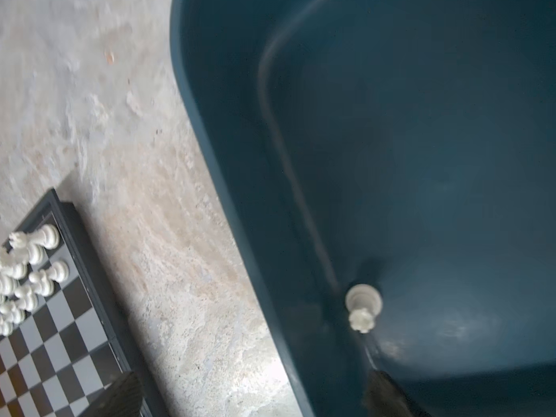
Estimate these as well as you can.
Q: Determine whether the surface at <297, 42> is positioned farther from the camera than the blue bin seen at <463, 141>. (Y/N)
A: Y
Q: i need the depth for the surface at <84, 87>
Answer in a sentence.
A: The camera is 21.5 cm from the surface at <84, 87>.
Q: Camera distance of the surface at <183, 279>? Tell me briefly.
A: Roughly 19.2 cm from the viewpoint.
